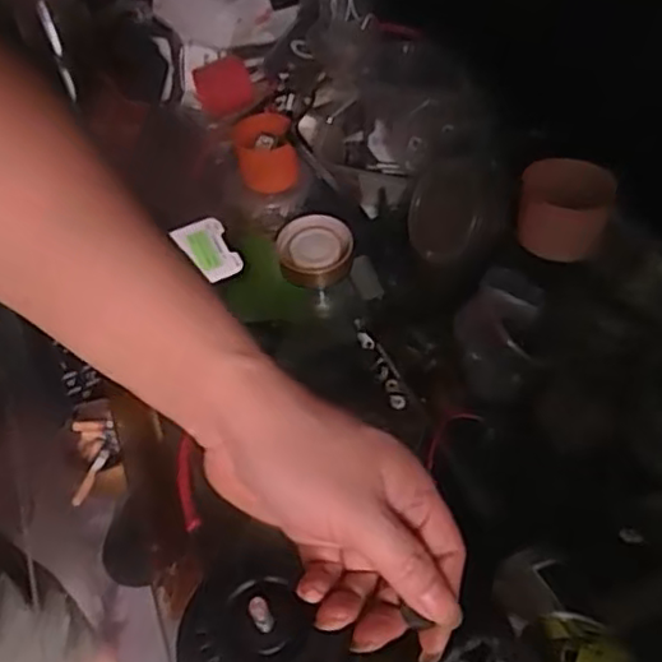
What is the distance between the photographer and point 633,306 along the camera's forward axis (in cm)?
52.3

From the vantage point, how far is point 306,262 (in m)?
0.641

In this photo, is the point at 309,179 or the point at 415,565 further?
the point at 309,179

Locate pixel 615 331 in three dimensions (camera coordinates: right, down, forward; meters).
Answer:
(0.194, 0.000, 0.525)

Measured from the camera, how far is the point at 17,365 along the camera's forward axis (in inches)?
51.85

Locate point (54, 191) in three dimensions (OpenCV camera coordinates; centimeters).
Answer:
(-12.6, -6.3, 35.3)

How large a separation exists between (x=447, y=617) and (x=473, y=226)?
31.8 cm

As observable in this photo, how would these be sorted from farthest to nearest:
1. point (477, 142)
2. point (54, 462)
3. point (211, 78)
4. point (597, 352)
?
point (54, 462), point (211, 78), point (477, 142), point (597, 352)

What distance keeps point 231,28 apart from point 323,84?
3.66 inches

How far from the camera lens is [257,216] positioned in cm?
68.0

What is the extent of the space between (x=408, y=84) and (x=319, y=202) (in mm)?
125

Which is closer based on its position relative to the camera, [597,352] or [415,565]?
[415,565]

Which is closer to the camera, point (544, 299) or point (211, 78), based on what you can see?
point (544, 299)

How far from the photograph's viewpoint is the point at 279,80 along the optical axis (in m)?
0.690

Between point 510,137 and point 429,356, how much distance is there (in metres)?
0.192

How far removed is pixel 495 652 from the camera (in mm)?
400

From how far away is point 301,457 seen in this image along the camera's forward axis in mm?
339

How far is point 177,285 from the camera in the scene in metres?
0.359

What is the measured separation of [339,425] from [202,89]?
453 millimetres

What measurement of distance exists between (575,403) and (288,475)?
10.18 inches

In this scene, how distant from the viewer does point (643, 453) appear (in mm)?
495

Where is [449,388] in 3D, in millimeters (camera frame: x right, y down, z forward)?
(100, 48, 650)

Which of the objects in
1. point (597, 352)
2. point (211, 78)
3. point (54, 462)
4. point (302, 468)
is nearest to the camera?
point (302, 468)
